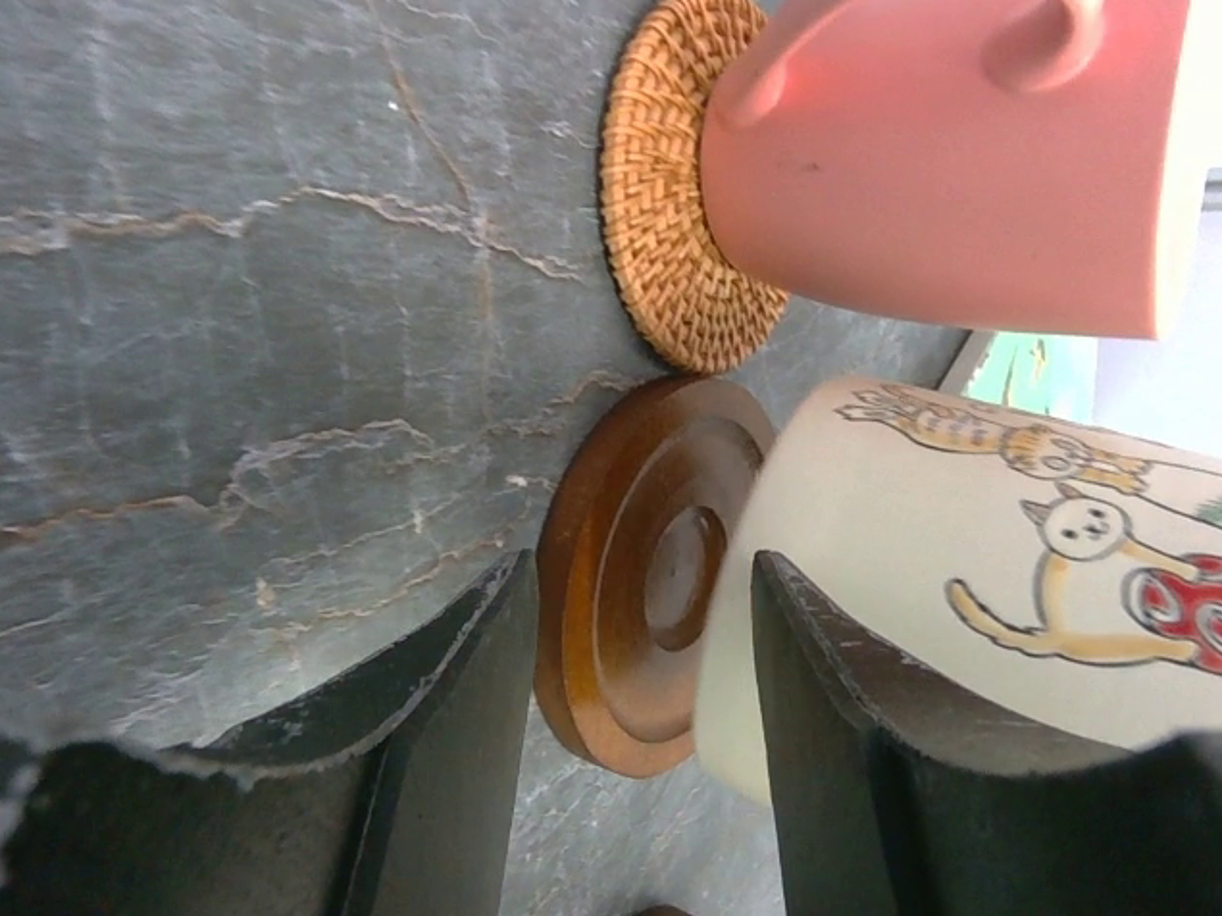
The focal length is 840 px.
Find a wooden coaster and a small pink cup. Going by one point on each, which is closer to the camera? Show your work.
Wooden coaster: pixel (655, 489), depth ≈ 20.8 cm
Small pink cup: pixel (955, 164), depth ≈ 16.0 cm
Comparison: 16.0 < 20.8
Answer: small pink cup
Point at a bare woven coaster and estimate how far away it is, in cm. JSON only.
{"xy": [705, 308], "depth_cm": 22.1}
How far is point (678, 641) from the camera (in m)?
0.227
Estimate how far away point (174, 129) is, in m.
0.115
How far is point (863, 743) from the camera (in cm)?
7.1
